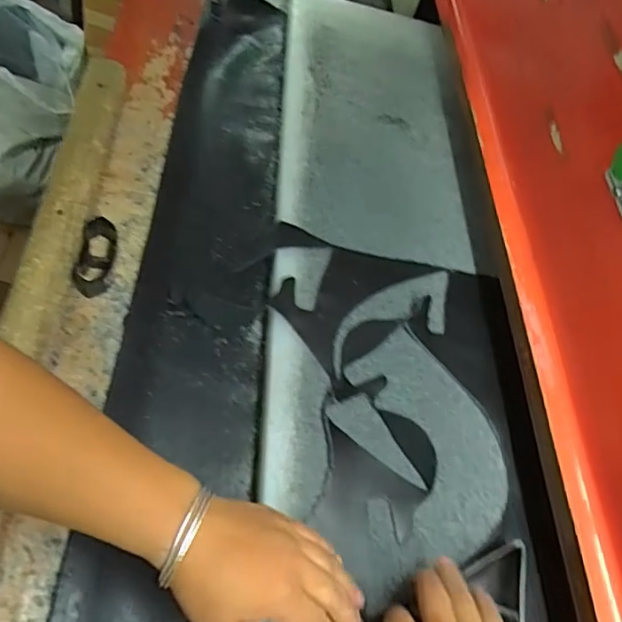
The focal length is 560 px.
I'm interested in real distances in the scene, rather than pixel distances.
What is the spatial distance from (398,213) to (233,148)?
0.221 m

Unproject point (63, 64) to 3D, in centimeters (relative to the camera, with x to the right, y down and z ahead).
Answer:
(-63.1, -62.9, 143.6)

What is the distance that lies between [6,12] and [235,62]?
3.058 feet

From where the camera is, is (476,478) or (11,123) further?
(11,123)

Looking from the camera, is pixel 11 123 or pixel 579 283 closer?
pixel 579 283

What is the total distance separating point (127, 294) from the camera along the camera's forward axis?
0.549 metres

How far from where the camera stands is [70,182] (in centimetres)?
55.6

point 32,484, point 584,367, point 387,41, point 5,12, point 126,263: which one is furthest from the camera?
point 5,12

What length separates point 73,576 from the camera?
0.413 metres

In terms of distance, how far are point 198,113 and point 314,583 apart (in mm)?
580

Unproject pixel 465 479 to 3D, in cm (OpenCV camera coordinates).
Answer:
(14.4, 15.7, 51.6)

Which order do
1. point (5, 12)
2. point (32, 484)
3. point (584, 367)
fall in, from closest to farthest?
point (32, 484) < point (584, 367) < point (5, 12)

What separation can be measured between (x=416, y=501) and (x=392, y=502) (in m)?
0.022

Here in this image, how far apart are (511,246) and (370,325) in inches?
7.05

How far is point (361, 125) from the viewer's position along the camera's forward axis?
0.749 meters

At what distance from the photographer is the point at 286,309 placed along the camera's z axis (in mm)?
568

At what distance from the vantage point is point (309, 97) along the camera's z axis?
730 mm

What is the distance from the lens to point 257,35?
0.807 meters

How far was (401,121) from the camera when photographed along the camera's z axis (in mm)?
764

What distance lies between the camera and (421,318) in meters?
0.594

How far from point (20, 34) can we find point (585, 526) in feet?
5.206

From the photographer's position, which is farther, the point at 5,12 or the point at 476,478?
the point at 5,12

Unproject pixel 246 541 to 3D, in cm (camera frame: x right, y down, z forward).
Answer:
(-4.1, 14.9, 36.2)
